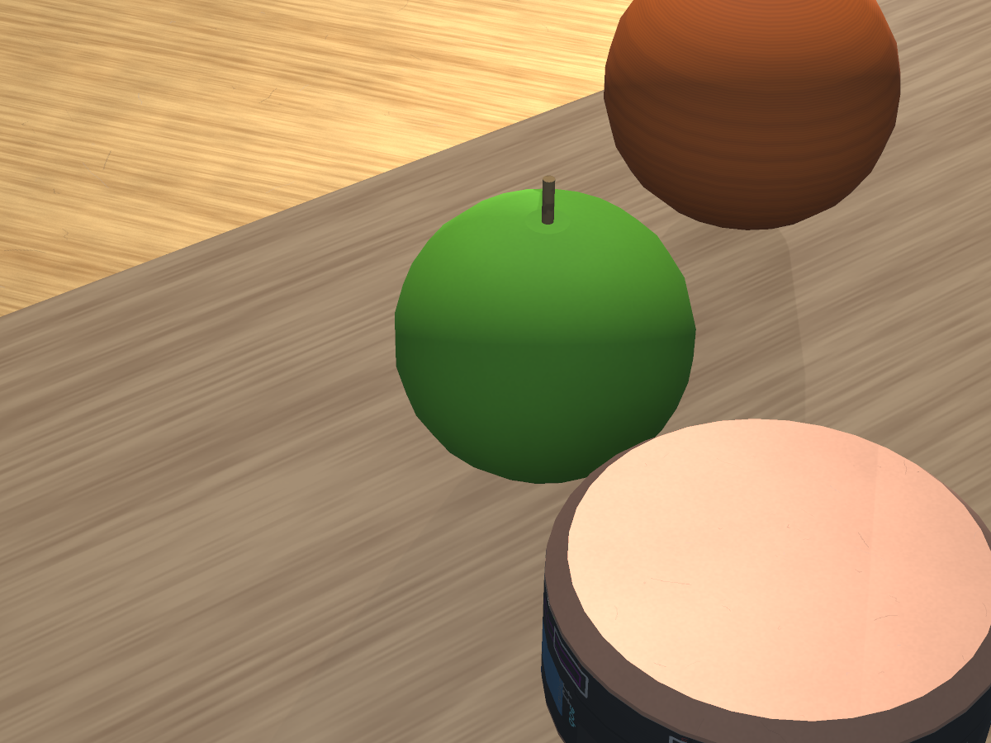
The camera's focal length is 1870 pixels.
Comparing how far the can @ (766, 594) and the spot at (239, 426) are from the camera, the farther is the spot at (239, 426).
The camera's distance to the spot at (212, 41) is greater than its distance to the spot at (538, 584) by 0.868 metres.
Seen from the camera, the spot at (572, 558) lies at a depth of 0.338 metres.
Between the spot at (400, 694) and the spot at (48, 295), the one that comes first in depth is the spot at (400, 694).
